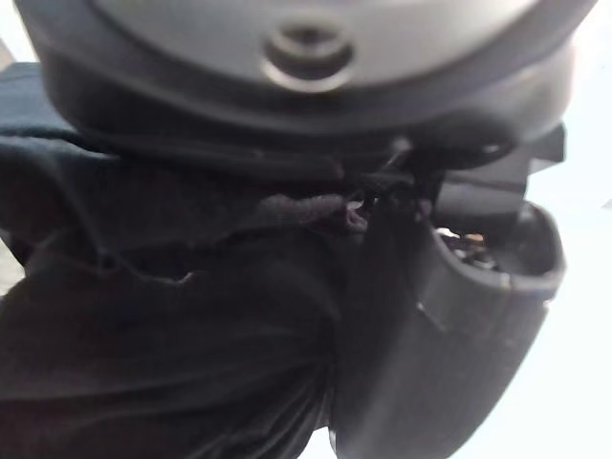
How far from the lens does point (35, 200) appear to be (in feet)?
0.213

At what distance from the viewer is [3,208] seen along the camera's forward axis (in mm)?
64

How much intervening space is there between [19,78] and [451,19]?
0.552 feet

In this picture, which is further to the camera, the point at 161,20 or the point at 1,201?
the point at 1,201

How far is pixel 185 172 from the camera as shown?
66 millimetres

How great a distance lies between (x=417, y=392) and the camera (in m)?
0.061

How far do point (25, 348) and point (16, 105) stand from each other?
83mm

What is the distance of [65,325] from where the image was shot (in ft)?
0.220

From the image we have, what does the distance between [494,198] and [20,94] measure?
156 mm

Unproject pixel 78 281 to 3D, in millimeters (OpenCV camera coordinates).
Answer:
(-58, 9, 69)

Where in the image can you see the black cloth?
(172, 363)

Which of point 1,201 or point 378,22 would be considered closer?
point 378,22

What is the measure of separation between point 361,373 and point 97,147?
0.269ft

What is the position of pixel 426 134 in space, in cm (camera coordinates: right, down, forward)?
(1.8, -1.8, 4.8)

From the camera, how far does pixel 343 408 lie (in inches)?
3.30

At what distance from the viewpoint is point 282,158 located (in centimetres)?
5.7

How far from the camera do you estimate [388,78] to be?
0.042 m

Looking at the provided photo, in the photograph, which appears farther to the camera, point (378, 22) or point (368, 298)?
point (368, 298)
